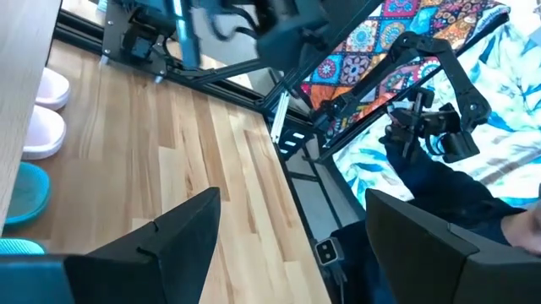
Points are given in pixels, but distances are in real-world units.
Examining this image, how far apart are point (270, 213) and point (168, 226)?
1.675 ft

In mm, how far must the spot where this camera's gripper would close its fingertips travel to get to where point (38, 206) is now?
325

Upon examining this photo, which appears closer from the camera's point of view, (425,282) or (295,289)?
(425,282)

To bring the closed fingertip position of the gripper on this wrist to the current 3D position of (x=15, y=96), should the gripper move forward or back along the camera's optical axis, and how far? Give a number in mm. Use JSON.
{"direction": "forward", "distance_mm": 120}

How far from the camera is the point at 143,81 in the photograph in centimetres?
56.5

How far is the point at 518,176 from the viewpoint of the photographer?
1771mm

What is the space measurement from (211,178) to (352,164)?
7.669ft

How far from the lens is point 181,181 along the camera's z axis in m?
0.47

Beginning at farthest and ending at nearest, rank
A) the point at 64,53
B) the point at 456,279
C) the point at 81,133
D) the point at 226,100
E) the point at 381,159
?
the point at 381,159 > the point at 226,100 > the point at 64,53 > the point at 81,133 > the point at 456,279

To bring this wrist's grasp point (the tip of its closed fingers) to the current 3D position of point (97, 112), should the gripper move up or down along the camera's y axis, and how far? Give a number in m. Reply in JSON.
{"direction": "up", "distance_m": 0.088}

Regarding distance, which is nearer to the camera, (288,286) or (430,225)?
(430,225)

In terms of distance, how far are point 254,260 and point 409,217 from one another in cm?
43.1

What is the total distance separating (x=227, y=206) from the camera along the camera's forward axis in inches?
19.98

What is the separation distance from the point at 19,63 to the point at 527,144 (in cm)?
242.0

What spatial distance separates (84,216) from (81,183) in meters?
0.05

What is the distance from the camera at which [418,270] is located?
7.4cm

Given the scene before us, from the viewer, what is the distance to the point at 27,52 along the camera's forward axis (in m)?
0.26

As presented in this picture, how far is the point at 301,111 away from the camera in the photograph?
96.0 cm

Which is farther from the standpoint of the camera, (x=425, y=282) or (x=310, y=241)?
(x=310, y=241)

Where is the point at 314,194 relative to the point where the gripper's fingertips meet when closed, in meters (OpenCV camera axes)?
(0.354, 0.334, 2.301)

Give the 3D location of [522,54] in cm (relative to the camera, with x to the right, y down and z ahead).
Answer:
(165.7, -66.3, 179.5)

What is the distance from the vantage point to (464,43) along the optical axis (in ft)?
6.79

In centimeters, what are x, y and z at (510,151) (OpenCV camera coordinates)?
(159.6, -1.9, 181.8)

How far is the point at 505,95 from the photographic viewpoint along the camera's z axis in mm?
1854

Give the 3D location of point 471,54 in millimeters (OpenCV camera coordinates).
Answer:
(1485, -748, 2024)

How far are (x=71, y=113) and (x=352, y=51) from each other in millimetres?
3145

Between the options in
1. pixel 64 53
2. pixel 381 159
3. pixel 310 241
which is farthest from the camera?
pixel 381 159
